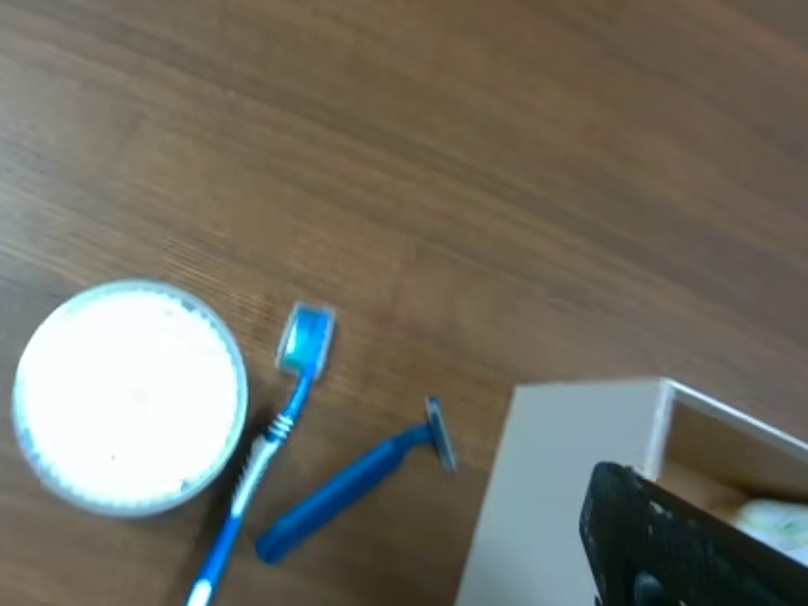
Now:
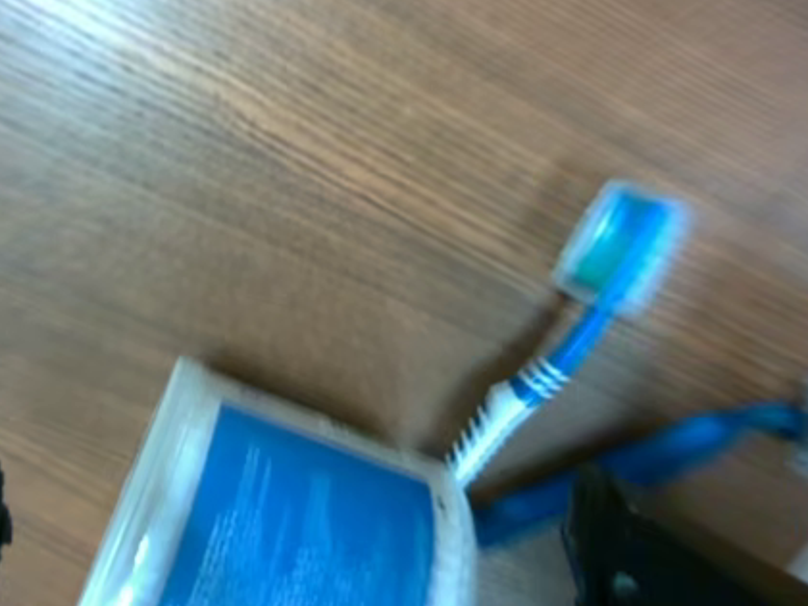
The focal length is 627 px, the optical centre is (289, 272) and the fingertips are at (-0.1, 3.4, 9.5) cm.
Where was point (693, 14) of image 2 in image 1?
[318, 217]
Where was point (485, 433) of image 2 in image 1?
[252, 472]
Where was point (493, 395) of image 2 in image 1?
[254, 445]
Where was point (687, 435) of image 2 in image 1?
[376, 456]
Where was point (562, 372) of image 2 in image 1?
[291, 421]
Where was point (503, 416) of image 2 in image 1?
[260, 457]
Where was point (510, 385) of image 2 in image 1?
[263, 436]
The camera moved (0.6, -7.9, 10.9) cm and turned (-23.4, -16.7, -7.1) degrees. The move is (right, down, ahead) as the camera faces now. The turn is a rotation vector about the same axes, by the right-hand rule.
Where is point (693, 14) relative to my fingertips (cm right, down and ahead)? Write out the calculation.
Same point in image 1: (318, 217)
Lens distortion: small
Corrected for the turn = (318, 217) rotated by (23.4, 16.7, 7.1) degrees = (556, -64)
Disparity in x = 556 - 693 = -137 px
Pixels from centre = 556 - 289 = 267 px
Depth = (focal length * move right - pixels from centre * move ahead) / disparity = (627 * 0.6 - 267 * 10.9) / (-137) = (376.2 - 2910.3) / (-137) = -2534.1 / (-137) = 18.5 cm
Right of the camera ~ 12.1 cm
Down from the camera ~ -7.7 cm
From the fingertips = (right, down, depth) - fingertips = (12.1, -7.7, 18.5) - (-0.1, 3.4, 9.5) = (12.2, -11.1, 9.0) cm
Between the fingers? no
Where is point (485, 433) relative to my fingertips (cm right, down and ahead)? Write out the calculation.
Same point in image 1: (252, 472)
Lens distortion: small
Corrected for the turn = (252, 472) rotated by (23.4, 16.7, 7.1) degrees = (429, 215)
Disparity in y = 215 - 433 = -218 px
Pixels from centre = 215 - 272 = -57 px
Depth = (focal length * move down - pixels from centre * move ahead) / disparity = (627 * (-7.9) - (-57) * 10.9) / (-218) = (-4953.3 - (-621.3)) / (-218) = -4332 / (-218) = 19.9 cm
Right of the camera = (x - centre x) * depth / focal length = (485 - 289) * 19.9 / 627 = 6.2 cm
Down from the camera = (y - centre y) * depth / focal length = (433 - 272) * 19.9 / 627 = 5.1 cm
From the fingertips = (right, down, depth) - fingertips = (6.2, 5.1, 19.9) - (-0.1, 3.4, 9.5) = (6.3, 1.7, 10.4) cm
Between the fingers? no
